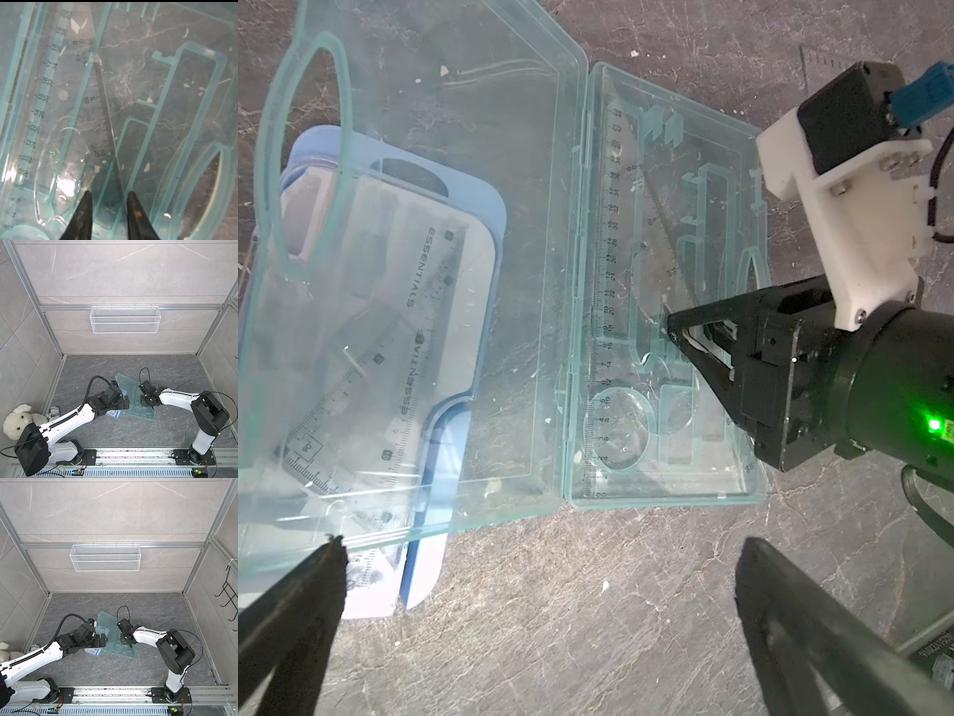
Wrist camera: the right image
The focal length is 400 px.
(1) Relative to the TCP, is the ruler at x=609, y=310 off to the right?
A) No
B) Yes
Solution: B
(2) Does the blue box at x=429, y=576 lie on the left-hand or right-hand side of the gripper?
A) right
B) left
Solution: B
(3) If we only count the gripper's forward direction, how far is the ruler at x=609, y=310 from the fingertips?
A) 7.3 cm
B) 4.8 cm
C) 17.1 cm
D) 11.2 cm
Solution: C
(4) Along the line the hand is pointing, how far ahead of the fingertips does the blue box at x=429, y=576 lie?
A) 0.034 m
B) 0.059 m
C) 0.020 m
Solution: B
